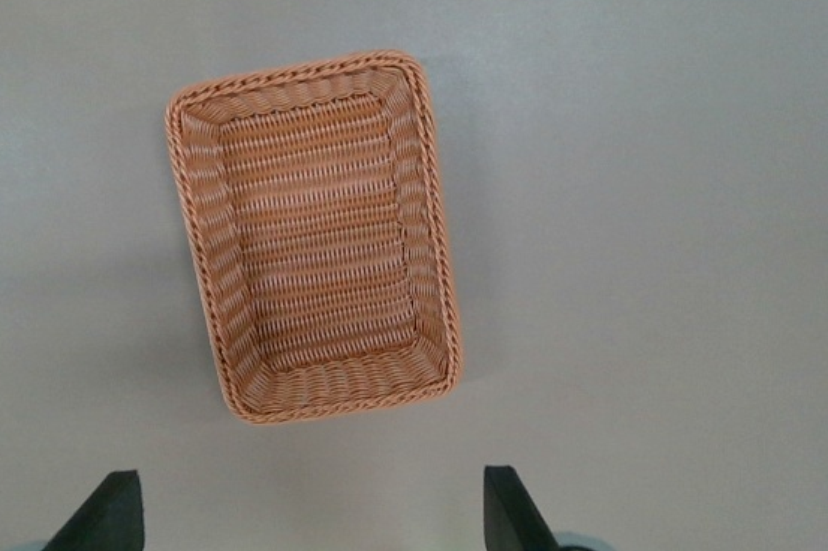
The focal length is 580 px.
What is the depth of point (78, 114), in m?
0.589
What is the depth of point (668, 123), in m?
0.580
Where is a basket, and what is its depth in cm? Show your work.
Pixel: (307, 168)
Edges: (289, 67), (352, 410)
Span in pixels = √((352 - 289)² + (410 - 67)²) = 349 px
Real span ≈ 33.6 cm
Distance = focal length · real span / span in pixels = 580 · 33.6 / 349 = 55.8 cm
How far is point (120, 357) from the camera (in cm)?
64.2
